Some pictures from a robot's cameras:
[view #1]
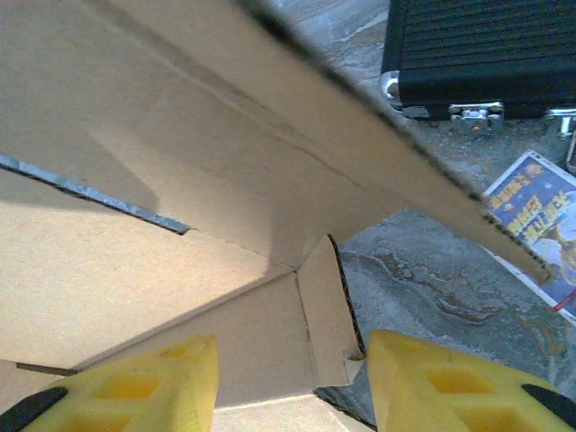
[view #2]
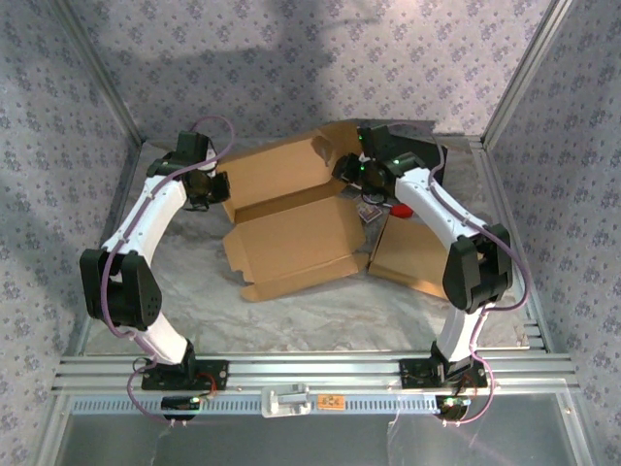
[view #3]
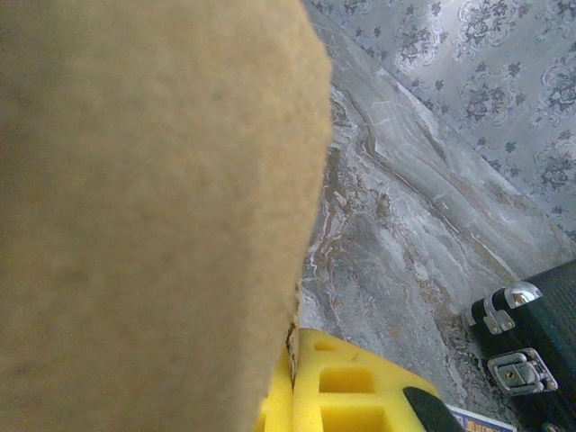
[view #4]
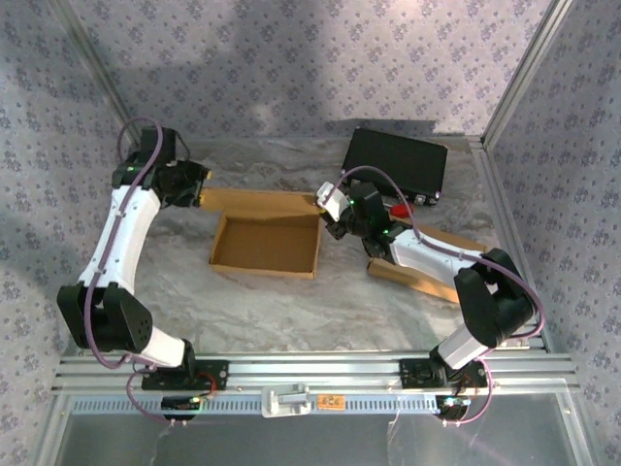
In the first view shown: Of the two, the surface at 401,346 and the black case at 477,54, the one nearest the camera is the surface at 401,346.
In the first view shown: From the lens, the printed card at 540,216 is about 19.6 centimetres away.
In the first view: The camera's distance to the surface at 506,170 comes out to 22.1 centimetres.
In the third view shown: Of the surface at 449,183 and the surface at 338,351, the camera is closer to the surface at 338,351.
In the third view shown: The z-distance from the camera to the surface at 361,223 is 31.1 centimetres.
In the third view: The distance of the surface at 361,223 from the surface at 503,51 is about 26.1 centimetres.
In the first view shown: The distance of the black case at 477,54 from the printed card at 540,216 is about 9.7 centimetres.
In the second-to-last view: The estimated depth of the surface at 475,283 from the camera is 30.8 centimetres.
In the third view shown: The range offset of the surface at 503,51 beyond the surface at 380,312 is 11.0 centimetres.
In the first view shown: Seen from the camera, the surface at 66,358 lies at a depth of 26.6 centimetres.
